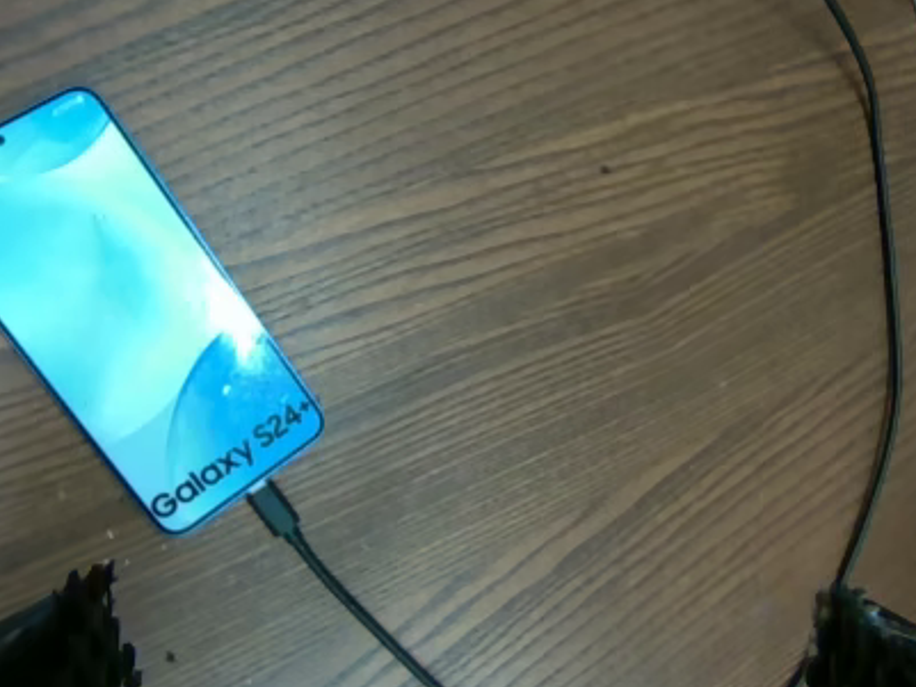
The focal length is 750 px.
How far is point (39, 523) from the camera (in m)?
0.27
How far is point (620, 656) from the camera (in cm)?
35.6
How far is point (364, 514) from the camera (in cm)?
31.2
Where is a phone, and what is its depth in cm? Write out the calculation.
Location: (46, 208)
Edges: (32, 366), (202, 239)
Apparent span = sqrt((202 - 32)^2 + (366 - 239)^2) = 212 px
True span ≈ 7.5 cm
Distance from the camera = focal length * true span / apparent span = 750 * 7.5 / 212 = 26.5 cm
